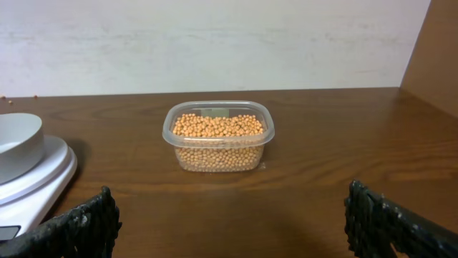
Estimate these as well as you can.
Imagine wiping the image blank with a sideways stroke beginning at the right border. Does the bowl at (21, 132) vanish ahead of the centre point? no
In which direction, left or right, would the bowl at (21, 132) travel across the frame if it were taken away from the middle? left
